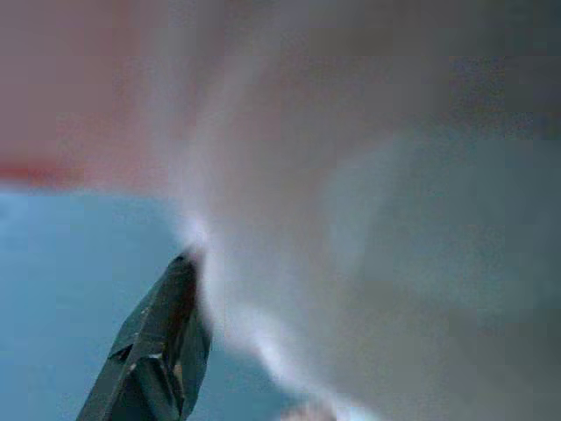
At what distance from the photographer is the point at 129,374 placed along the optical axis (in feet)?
0.218

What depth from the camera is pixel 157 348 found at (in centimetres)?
6.8

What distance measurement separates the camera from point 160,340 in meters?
0.069

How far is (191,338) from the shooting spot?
0.079 meters

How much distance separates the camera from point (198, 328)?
8.1 cm

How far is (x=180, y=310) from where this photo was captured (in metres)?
0.075

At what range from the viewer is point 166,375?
71 millimetres
